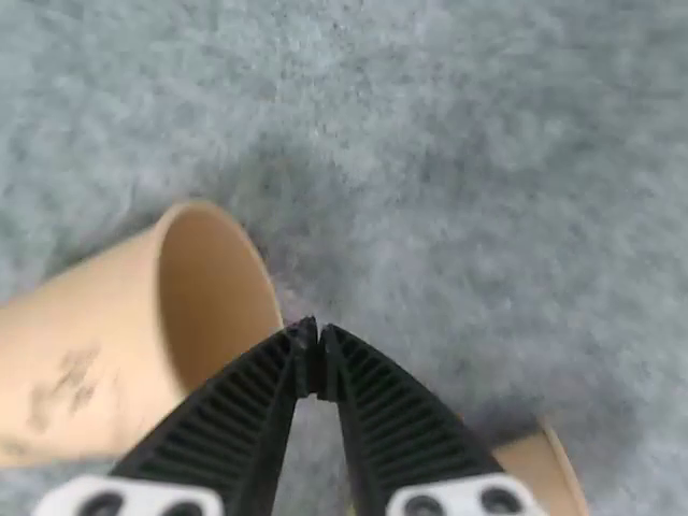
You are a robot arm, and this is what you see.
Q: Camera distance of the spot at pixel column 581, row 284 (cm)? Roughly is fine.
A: 19
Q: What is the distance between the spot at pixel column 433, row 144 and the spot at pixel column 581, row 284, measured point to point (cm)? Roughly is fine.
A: 8
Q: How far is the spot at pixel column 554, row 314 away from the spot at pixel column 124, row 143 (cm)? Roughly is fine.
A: 17
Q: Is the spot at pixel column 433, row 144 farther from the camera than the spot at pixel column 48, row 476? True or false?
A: false
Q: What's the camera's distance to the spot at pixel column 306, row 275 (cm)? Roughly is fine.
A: 19
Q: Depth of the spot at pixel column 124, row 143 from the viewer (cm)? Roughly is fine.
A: 17
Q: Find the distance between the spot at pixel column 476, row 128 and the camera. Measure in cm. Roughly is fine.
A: 17
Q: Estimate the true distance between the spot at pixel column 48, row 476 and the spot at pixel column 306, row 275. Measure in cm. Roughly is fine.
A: 14
